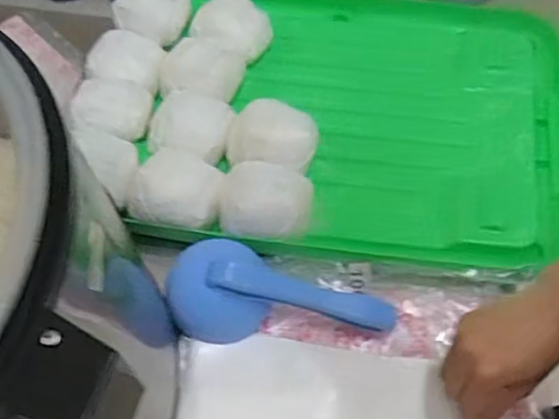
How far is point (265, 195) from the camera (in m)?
0.626
